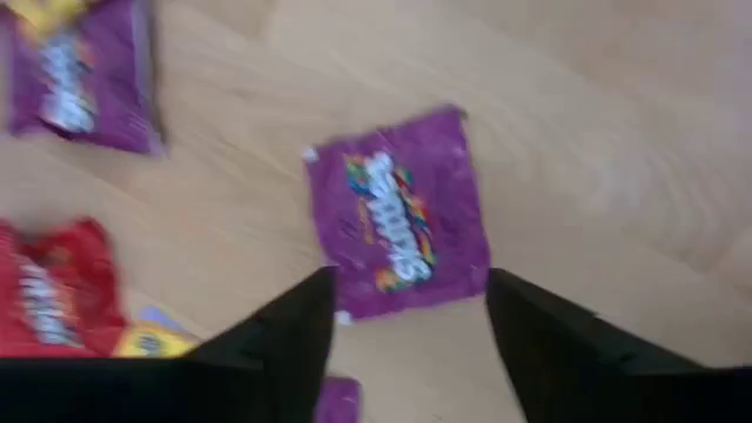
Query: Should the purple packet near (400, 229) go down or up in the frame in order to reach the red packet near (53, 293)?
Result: Down
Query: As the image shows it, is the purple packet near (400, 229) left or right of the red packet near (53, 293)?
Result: Right
